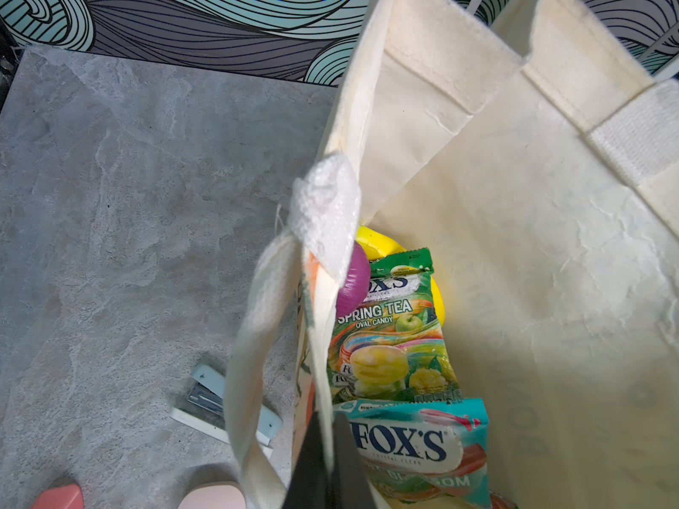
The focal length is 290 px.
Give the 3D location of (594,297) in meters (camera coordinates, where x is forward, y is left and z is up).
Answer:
(0.212, -0.180, -0.028)

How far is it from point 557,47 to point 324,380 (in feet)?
0.58

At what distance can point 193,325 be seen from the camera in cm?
31.3

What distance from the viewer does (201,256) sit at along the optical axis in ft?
1.13

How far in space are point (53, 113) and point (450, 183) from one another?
502mm

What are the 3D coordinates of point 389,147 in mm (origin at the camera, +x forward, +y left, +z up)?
(175, -30, 60)

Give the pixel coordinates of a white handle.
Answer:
(249, 352)

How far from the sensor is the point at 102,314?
0.956ft

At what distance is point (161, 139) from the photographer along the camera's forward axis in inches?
15.37

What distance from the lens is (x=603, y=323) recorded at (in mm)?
216

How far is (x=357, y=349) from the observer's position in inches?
10.45

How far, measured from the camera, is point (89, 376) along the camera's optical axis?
0.882ft

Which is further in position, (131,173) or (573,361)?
(131,173)

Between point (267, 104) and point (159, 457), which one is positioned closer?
point (159, 457)

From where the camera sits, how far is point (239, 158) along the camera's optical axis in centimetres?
41.4

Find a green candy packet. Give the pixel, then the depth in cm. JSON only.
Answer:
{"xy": [391, 334], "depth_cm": 26.2}

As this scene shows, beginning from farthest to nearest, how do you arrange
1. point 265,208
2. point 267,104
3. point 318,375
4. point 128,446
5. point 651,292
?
1. point 267,104
2. point 265,208
3. point 128,446
4. point 651,292
5. point 318,375

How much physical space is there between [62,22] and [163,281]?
40.3cm

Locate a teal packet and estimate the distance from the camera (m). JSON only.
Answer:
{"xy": [416, 446], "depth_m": 0.206}

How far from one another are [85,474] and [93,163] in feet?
1.07

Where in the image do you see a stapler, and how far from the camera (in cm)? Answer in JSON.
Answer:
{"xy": [210, 399], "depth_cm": 27.2}
